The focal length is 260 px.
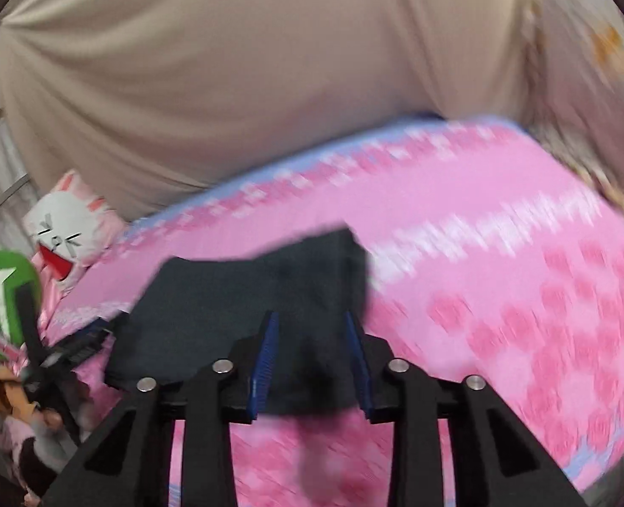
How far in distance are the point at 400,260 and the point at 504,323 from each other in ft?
0.413

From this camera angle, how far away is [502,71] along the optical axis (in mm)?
341

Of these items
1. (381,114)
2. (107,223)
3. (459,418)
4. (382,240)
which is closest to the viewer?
(459,418)

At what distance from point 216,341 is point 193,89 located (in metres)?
0.492

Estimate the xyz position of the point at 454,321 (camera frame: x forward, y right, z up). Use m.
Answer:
(0.185, 0.116, -0.056)

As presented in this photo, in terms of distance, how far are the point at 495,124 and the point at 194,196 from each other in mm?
802

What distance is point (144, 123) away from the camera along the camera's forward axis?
0.473 meters

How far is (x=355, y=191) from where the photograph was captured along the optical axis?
1.295 feet

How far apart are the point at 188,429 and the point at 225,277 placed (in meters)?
0.244

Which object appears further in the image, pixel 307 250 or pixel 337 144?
pixel 337 144

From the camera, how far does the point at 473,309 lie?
0.185 m

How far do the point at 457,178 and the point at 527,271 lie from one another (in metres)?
0.192

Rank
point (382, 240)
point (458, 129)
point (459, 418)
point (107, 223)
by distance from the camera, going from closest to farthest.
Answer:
1. point (459, 418)
2. point (382, 240)
3. point (458, 129)
4. point (107, 223)

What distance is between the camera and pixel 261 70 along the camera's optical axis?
0.407 m

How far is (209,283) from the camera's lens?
29.0 cm

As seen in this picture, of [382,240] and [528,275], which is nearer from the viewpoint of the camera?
[528,275]

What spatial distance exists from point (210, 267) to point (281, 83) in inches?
14.94

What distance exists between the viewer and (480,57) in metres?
0.334

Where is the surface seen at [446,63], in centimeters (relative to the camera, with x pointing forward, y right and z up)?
(36.9, 27.1, 38.2)

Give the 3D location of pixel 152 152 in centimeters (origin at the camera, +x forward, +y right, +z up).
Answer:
(55.5, -41.9, 26.3)

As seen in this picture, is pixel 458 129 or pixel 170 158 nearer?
pixel 458 129

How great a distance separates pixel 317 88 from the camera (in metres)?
0.447

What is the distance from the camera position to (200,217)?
557mm
